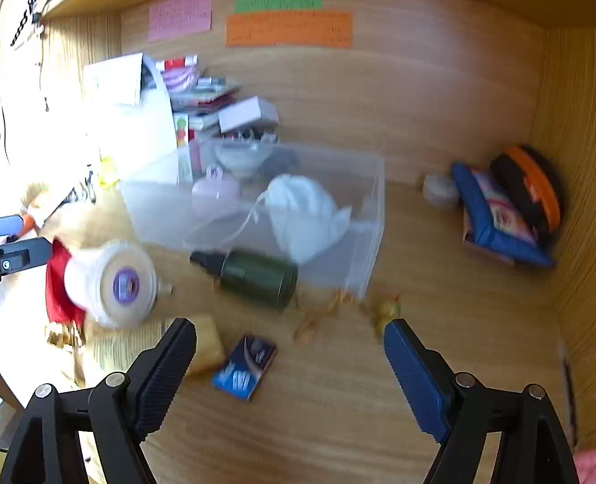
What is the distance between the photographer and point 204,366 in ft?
0.535

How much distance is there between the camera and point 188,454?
11.8 cm

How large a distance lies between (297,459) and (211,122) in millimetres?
418

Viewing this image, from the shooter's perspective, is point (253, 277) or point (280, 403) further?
point (253, 277)

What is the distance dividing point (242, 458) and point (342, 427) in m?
0.064

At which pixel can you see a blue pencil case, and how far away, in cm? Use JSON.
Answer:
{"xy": [495, 218], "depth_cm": 25.1}

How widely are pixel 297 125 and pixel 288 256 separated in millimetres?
288

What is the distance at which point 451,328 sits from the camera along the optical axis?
20.5cm

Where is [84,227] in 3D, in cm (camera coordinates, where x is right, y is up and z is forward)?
(-29.1, 2.2, 29.5)

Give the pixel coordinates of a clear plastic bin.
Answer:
[365, 240]

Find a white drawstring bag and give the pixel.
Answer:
(306, 213)

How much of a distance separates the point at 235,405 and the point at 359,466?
0.284 ft

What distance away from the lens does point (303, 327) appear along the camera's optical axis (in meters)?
0.205

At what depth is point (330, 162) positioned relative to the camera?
0.323 meters

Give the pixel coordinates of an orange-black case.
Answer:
(531, 186)

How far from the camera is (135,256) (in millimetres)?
186

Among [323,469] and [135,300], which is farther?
[135,300]

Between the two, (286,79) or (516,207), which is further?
(286,79)

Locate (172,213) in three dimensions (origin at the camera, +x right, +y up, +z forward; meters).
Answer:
(-0.115, 0.027, 0.234)

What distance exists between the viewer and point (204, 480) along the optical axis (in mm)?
106

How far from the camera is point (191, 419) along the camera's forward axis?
0.452 feet

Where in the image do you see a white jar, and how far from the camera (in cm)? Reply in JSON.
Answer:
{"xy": [113, 285], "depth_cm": 16.4}

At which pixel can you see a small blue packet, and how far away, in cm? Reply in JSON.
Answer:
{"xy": [244, 367], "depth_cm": 16.6}
